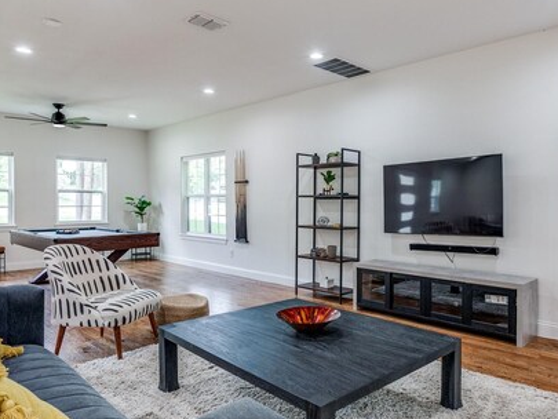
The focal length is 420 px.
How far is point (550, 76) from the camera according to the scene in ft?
11.3

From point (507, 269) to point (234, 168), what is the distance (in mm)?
4423

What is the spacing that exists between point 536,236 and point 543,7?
1.88m

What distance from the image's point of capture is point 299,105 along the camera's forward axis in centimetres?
581

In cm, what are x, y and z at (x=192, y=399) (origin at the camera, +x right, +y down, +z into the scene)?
(-49, 111, 257)

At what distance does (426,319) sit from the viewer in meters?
3.98

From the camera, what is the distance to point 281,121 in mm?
6084

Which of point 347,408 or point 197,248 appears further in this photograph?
point 197,248

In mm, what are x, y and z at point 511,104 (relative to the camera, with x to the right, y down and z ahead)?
(2156, -976, 3694)

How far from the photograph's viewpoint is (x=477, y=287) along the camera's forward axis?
3.58 meters

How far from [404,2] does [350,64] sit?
145cm

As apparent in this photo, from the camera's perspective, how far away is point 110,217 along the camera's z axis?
349 inches

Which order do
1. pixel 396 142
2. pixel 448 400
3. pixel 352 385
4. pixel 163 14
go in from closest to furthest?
1. pixel 352 385
2. pixel 448 400
3. pixel 163 14
4. pixel 396 142

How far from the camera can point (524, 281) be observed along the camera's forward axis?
3.38 meters

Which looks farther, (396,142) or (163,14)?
(396,142)

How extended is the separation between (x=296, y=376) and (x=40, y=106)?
6685 mm

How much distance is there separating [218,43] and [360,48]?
1.37 m

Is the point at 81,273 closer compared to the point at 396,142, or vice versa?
the point at 81,273

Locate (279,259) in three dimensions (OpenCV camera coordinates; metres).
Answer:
(0.03, 0.72, 6.13)

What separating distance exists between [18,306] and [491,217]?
3.61 metres

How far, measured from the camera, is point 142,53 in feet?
14.7

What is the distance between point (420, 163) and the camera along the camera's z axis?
4.27 metres

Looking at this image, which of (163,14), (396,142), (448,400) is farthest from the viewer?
(396,142)
